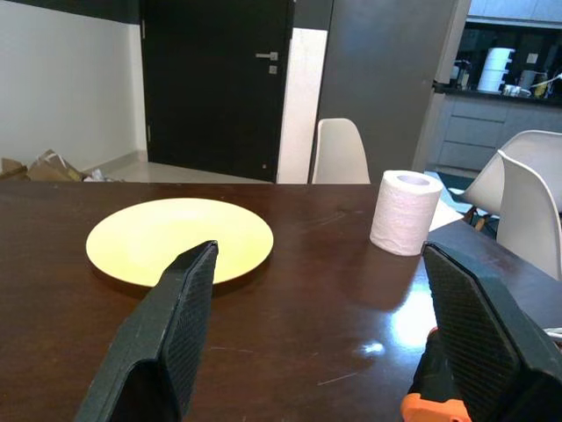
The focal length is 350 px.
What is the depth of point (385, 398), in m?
0.261
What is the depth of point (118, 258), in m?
0.385
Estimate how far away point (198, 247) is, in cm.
9.8
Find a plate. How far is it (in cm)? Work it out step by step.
Location: (132, 246)
Edge pixels: (86, 245), (272, 237)
Apparent size = sqrt((272 - 86)**2 + (245 - 237)**2) = 186 px
Actual size ~ 21.1 cm
Distance from the camera = focal length * actual size / apparent size = 350 * 21.1 / 186 = 39.7 cm
